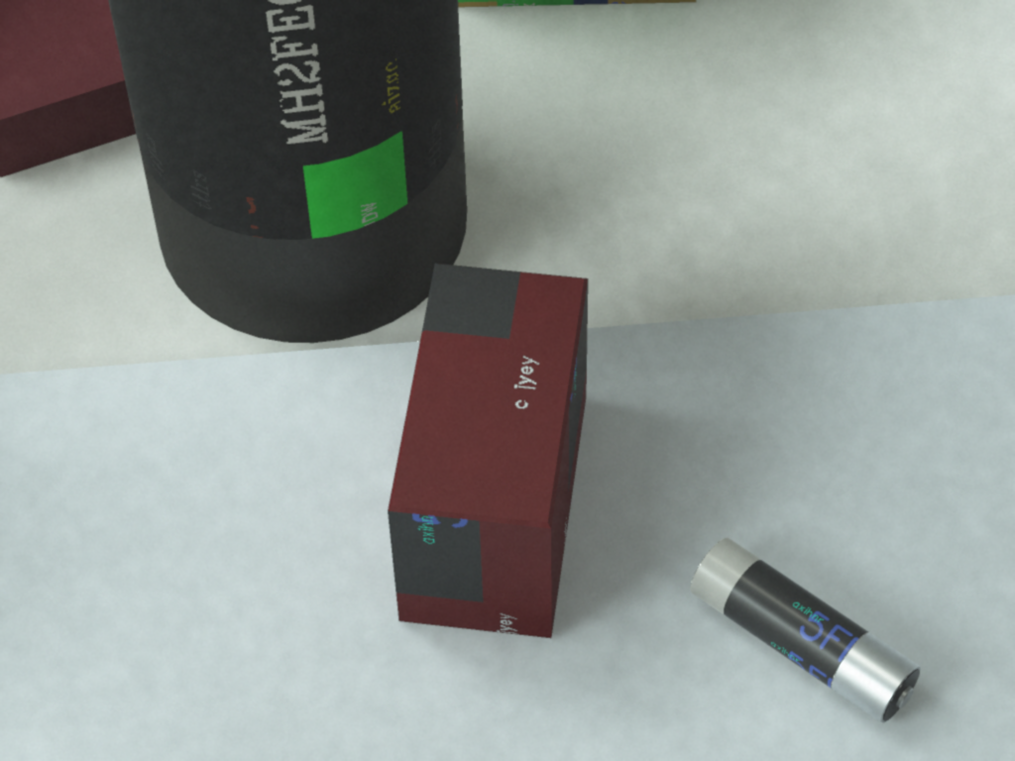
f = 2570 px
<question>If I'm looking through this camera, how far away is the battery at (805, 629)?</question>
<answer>roughly 0.53 m</answer>
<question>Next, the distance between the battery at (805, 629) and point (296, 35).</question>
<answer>roughly 0.16 m</answer>
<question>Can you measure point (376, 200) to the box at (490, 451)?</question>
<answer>roughly 0.08 m</answer>
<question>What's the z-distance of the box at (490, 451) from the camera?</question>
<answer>roughly 0.52 m</answer>
